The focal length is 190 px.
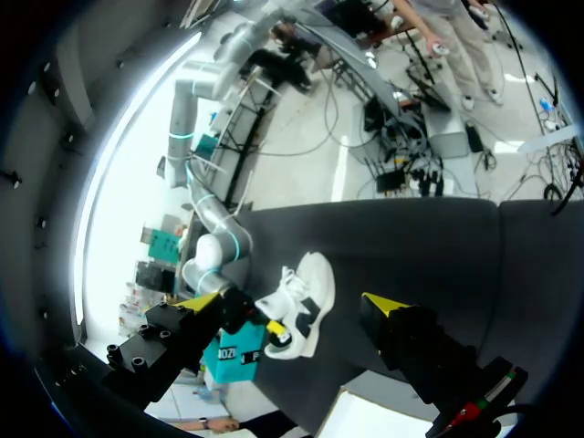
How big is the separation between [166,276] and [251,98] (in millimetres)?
3840

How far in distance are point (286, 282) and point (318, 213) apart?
0.229 m

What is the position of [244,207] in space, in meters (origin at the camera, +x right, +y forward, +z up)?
(-0.750, 2.920, 0.249)

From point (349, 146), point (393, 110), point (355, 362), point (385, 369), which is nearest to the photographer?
point (385, 369)

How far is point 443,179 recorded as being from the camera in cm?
79.6

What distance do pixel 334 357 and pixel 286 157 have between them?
2.343 meters

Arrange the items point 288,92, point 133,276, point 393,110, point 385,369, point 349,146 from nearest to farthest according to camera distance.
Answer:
point 385,369, point 393,110, point 349,146, point 133,276, point 288,92

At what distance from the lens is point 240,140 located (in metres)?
3.452

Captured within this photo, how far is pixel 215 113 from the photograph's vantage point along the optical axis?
109.83 inches

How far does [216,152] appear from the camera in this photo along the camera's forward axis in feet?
10.365

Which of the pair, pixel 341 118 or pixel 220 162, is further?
pixel 220 162

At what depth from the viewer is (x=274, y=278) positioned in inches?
24.88

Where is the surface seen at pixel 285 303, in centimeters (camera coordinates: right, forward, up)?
(-1.6, 40.3, -17.7)

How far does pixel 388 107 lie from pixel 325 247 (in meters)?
0.849

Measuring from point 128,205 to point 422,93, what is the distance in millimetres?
3666

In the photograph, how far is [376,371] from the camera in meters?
0.287

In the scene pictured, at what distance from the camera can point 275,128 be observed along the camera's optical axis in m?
2.991

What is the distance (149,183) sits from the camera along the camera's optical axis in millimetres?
2408

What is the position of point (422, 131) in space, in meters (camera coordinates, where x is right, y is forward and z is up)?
(0.750, 0.827, 0.528)

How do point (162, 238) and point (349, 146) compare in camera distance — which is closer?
point (349, 146)

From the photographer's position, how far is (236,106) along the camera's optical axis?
2.783 meters

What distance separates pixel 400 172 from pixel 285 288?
1022 mm
